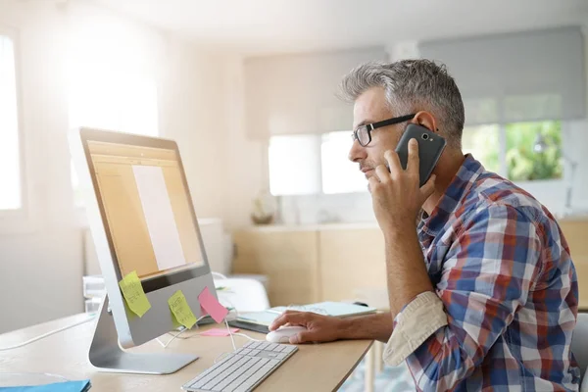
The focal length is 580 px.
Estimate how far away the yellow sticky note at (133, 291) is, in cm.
115.9
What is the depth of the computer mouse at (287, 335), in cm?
140.0
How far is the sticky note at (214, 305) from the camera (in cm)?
144.0
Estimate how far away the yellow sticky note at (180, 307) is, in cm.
131.1
